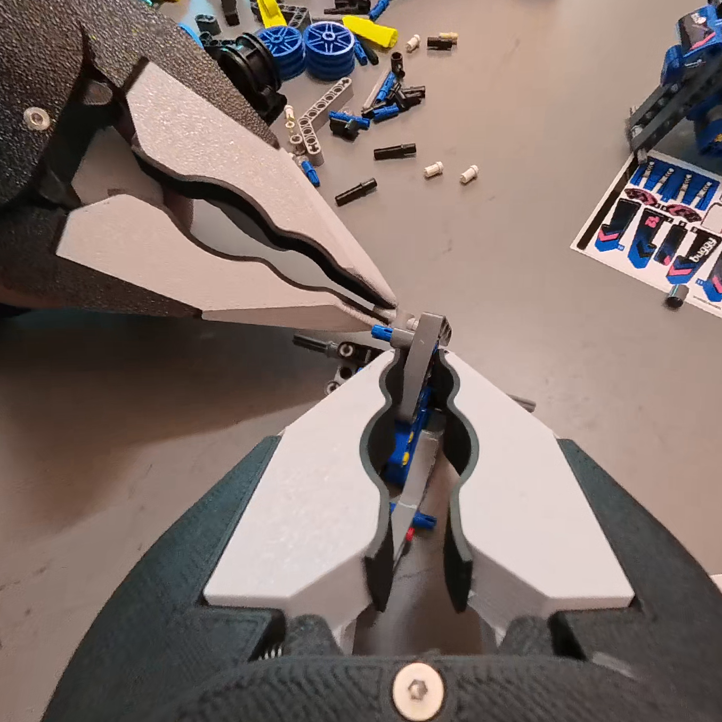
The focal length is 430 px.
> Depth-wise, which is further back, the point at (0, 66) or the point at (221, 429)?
The point at (221, 429) is the farther one.
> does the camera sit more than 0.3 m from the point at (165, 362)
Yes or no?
No
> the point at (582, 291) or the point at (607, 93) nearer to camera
Going with the point at (582, 291).
